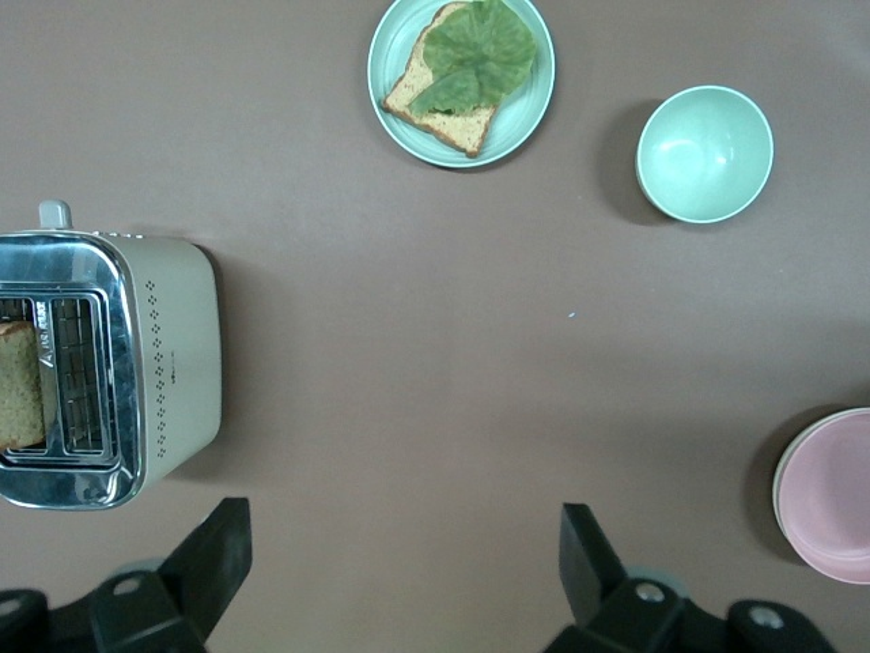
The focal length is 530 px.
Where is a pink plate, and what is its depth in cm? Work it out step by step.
Location: (831, 495)
Endpoints: (821, 419), (821, 573)
Size in pixels = 573 - 419 = 154 px
True size ≈ 17.7 cm
Depth = focal length * true size / size in pixels = 530 * 17.7 / 154 = 60.9 cm
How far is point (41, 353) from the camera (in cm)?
45.2
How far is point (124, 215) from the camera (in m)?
0.612
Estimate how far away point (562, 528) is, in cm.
14.7
